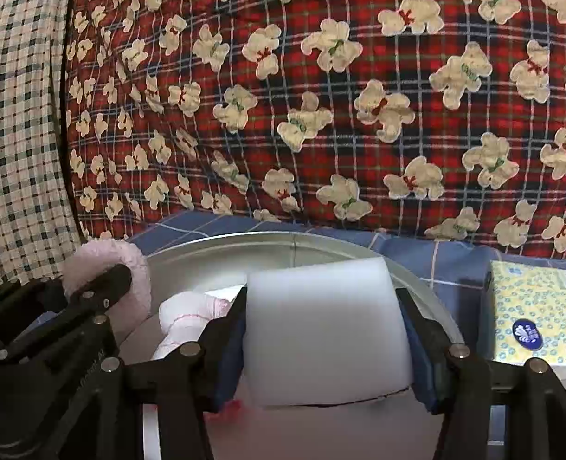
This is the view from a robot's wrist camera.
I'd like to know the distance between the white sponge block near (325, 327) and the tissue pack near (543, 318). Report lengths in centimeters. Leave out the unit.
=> 17.1
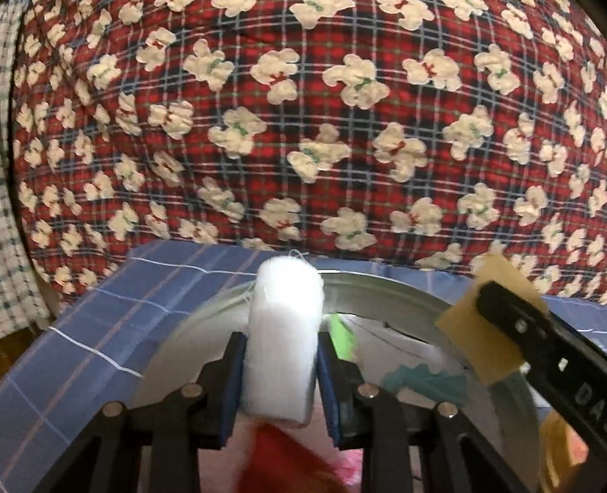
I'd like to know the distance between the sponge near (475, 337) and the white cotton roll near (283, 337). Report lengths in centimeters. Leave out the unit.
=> 10.4
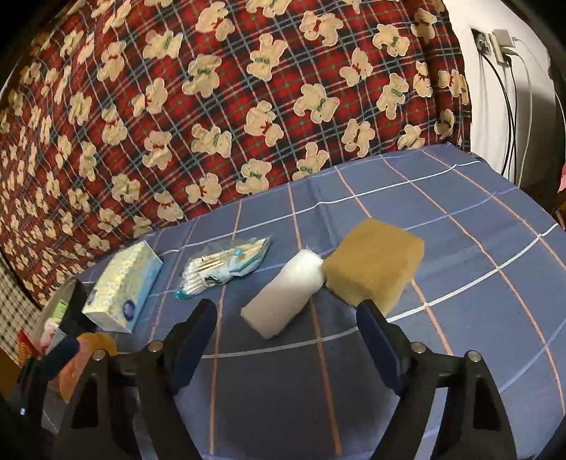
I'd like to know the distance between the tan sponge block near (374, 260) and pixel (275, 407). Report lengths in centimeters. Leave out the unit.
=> 12.5
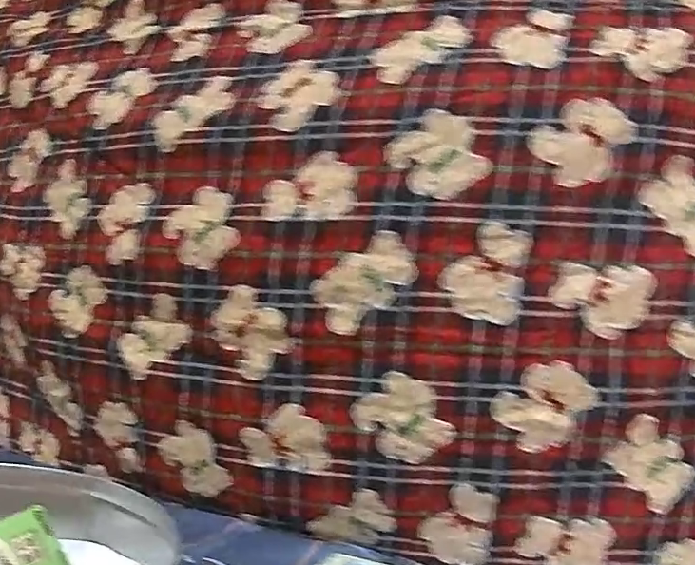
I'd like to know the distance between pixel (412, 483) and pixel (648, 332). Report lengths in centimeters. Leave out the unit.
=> 22.3
